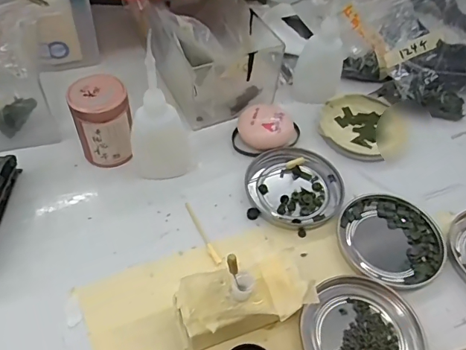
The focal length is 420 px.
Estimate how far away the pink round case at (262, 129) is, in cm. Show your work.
Opposite edges: (237, 127), (294, 127)
Real size ≈ 5.1 cm
Size in the image = 294 - 237 = 57 px
Distance from the camera = focal length * real size / size in the image = 420 * 5.1 / 57 = 37.6 cm
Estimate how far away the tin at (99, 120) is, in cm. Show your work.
Opposite edges: (90, 75), (120, 165)
Real size ≈ 7.7 cm
Size in the image = sqrt((120 - 90)^2 + (165 - 75)^2) = 95 px
Distance from the camera = focal length * real size / size in the image = 420 * 7.7 / 95 = 34.0 cm
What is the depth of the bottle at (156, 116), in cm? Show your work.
Opposite edges: (149, 30), (184, 174)
Real size ≈ 11.2 cm
Size in the image = sqrt((184 - 149)^2 + (174 - 30)^2) = 148 px
Distance from the camera = focal length * real size / size in the image = 420 * 11.2 / 148 = 31.8 cm
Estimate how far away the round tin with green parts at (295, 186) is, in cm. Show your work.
Opposite edges: (244, 186), (344, 186)
Real size ≈ 8.3 cm
Size in the image = 344 - 244 = 100 px
Distance from the camera = focal length * real size / size in the image = 420 * 8.3 / 100 = 34.9 cm
